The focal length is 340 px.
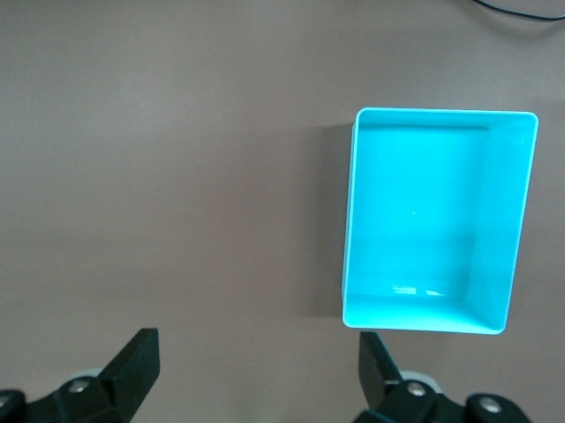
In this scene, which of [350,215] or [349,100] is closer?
[350,215]

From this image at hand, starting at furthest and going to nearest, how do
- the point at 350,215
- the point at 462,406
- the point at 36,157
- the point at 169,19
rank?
the point at 36,157 → the point at 169,19 → the point at 350,215 → the point at 462,406

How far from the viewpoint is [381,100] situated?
1.795 ft

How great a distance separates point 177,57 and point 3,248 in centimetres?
47.4

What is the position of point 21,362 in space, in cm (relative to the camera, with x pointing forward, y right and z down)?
(66.7, -51.8, 29.5)

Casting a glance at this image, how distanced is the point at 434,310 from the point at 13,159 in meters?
0.769

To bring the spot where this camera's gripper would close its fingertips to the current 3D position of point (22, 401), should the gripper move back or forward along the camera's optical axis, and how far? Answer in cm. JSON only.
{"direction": "back", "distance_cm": 5.9}

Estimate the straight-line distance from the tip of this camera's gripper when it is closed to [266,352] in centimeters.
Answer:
51.6

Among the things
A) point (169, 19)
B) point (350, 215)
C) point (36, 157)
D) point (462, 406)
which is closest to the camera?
point (462, 406)

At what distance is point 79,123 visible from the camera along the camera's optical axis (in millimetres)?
577

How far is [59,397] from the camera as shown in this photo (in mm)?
100

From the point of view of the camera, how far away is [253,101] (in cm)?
55.7

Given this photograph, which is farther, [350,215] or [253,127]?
[253,127]

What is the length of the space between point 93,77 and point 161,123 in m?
0.135

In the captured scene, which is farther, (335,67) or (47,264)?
(47,264)

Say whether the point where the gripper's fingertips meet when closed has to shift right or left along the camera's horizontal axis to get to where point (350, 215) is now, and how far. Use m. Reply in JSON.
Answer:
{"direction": "right", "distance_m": 0.105}

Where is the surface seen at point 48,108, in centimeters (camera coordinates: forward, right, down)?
(57.5, -40.0, -17.7)

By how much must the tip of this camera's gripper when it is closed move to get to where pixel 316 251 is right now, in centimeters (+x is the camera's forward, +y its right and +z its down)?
(43.5, 6.6, 0.8)

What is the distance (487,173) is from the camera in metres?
0.553

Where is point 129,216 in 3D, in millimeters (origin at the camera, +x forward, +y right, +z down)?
(602, -275, 6)

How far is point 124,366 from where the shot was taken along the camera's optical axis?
0.118 metres

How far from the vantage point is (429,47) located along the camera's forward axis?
529 mm

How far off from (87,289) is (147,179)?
0.244 m

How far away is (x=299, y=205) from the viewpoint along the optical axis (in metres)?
0.585

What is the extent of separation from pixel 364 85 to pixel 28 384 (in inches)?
33.47

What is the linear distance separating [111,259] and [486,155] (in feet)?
2.209

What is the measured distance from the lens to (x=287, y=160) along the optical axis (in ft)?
1.877
